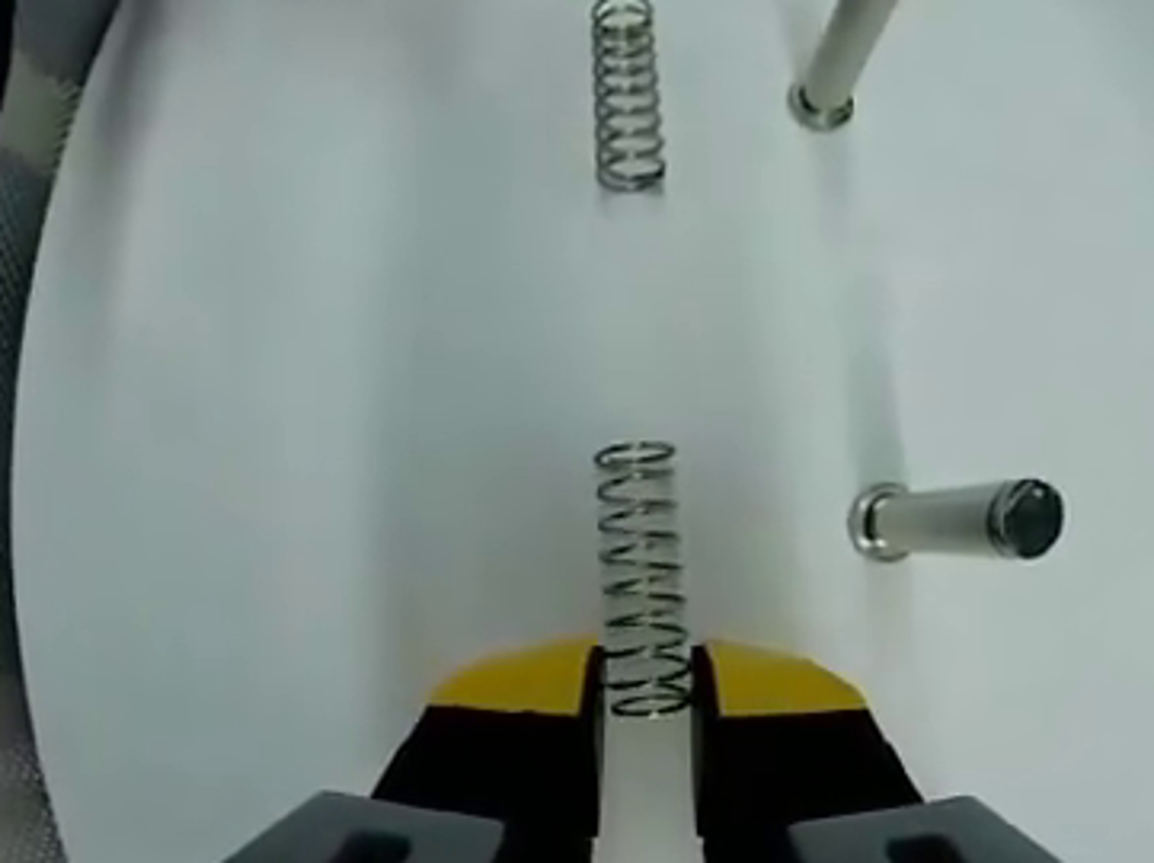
What's the camera's distance to the spring seen at (637,474)?
Answer: around 13.4 cm
I need the width of the spring seen at (637,474).
Answer: around 1.5 cm
